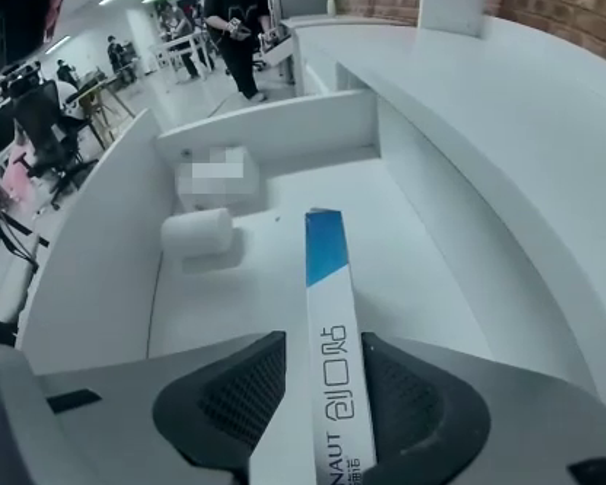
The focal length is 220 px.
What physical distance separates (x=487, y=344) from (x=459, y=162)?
14.9 centimetres

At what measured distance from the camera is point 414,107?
0.337 ft

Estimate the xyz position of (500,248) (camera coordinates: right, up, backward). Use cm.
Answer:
(12.4, -0.6, -10.8)

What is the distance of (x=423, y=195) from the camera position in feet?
0.63

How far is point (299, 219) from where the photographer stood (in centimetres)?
23.0

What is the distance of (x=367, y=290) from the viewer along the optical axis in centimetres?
17.9

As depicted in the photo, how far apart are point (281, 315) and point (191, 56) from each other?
4.39m

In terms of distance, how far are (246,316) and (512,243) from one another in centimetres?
19.9

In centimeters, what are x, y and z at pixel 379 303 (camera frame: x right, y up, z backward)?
(6.2, -5.1, -17.1)

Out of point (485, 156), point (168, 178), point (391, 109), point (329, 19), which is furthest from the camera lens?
point (329, 19)

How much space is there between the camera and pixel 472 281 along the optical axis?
14.4 cm

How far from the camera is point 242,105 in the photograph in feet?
6.48

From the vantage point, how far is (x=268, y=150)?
0.27 metres

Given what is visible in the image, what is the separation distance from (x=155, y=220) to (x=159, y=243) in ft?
0.09

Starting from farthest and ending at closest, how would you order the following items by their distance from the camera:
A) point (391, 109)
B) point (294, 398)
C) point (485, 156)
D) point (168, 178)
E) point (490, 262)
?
point (168, 178)
point (391, 109)
point (294, 398)
point (490, 262)
point (485, 156)

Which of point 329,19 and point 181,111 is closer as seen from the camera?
point 329,19

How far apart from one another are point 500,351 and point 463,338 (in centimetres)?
3.0

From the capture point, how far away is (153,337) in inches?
7.16

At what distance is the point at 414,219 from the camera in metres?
0.21

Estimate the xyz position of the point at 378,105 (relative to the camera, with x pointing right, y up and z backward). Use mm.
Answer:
(92, 173, -237)

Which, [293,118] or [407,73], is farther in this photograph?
[293,118]

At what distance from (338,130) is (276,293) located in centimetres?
21.6

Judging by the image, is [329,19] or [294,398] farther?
[329,19]
